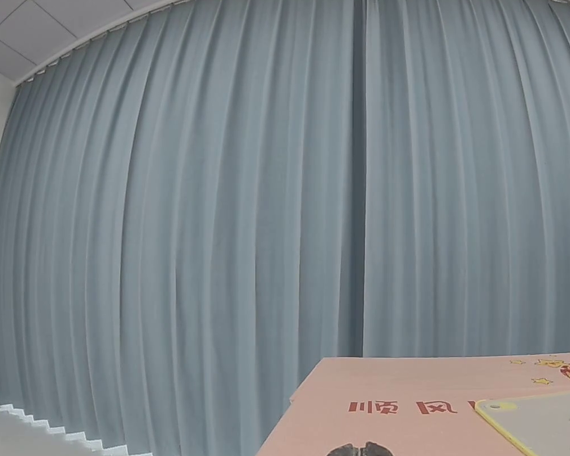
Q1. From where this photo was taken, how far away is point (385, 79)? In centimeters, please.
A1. Around 131.1 cm.

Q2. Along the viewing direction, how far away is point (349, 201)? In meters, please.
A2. Around 1.203 m.

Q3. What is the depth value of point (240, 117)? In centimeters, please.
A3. Around 144.9 cm.

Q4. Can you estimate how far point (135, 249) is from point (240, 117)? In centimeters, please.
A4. Around 80.2 cm.

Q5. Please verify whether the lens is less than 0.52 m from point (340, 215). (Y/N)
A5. N.

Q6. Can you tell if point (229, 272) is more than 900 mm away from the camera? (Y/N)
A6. Y.

